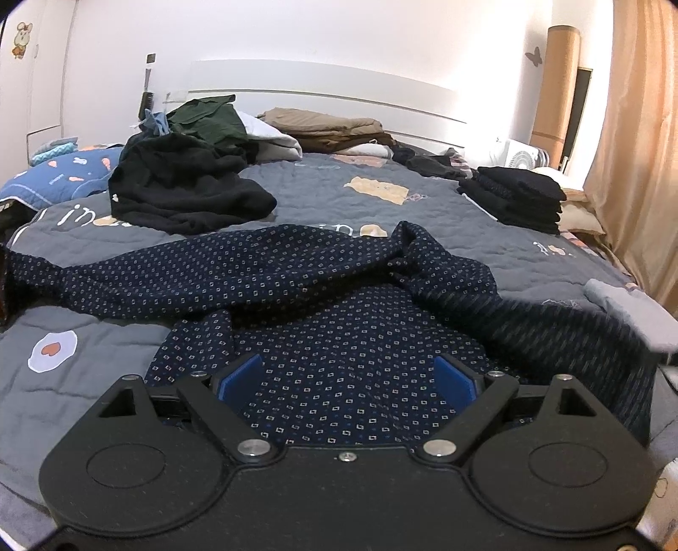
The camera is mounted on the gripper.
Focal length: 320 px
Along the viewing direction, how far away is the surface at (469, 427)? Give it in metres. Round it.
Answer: It's about 0.07 m away.
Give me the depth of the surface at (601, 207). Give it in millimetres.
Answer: It's about 1221 mm away.
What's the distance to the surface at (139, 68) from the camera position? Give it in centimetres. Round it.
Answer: That's 132 cm.
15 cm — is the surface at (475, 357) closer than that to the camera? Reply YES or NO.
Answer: NO
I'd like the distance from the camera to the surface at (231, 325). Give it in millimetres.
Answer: It's about 293 mm away.
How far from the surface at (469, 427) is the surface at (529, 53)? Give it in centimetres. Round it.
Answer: Estimated: 254 cm.
